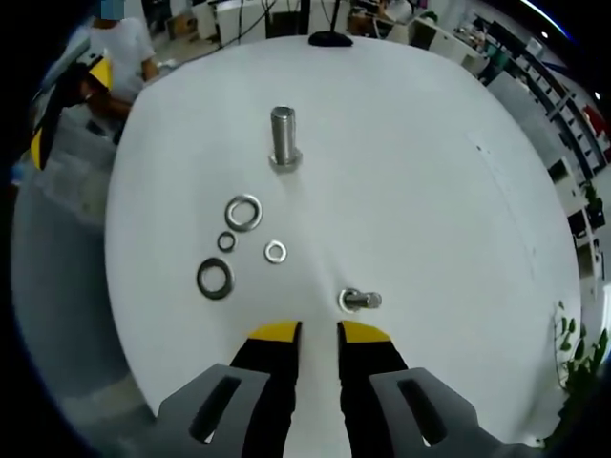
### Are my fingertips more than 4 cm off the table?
No.

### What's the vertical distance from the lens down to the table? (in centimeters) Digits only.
16.3

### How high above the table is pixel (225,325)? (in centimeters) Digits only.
0.0

